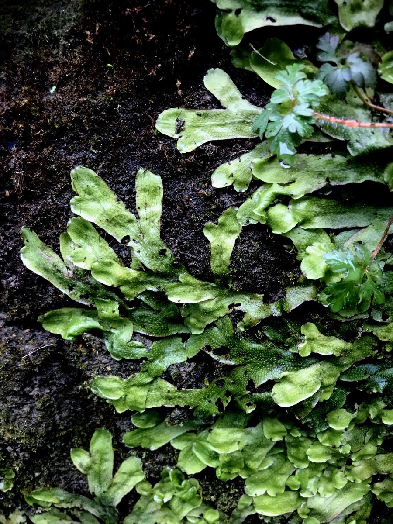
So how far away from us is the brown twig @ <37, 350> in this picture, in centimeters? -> 21.0cm
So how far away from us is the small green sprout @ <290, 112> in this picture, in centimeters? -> 17.3cm
